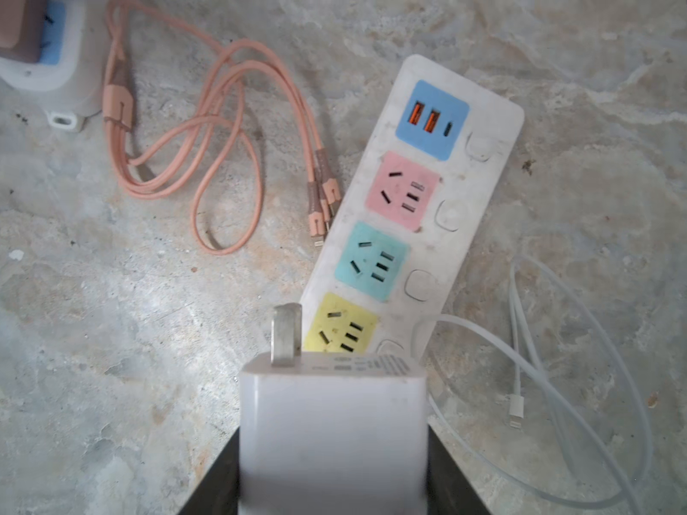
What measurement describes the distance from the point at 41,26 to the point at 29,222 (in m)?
0.110

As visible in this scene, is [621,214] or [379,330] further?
[621,214]

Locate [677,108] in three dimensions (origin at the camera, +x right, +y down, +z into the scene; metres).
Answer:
(0.231, -0.096, 0.217)

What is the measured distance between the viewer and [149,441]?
7.25 inches

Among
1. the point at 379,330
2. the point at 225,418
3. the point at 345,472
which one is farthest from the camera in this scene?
the point at 225,418

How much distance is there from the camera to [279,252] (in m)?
0.196

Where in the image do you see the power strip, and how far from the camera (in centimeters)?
(485, 178), 17.5 centimeters

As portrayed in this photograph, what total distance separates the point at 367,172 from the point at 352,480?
0.468 feet

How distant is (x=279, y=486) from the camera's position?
0.067 m

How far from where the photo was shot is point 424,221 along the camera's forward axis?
17.2 centimetres

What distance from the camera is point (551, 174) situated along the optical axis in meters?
0.210

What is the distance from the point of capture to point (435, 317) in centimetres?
16.9

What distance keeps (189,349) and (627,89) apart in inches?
13.56

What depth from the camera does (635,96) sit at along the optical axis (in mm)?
216

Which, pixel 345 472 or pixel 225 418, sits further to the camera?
pixel 225 418

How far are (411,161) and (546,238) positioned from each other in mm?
114

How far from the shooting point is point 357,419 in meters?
0.068

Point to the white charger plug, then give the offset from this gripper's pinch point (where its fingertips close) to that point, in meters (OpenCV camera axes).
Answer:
(329, 428), offset (0.001, -0.018, -0.022)

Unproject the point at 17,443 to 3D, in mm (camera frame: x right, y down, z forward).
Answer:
(-221, 117, 180)
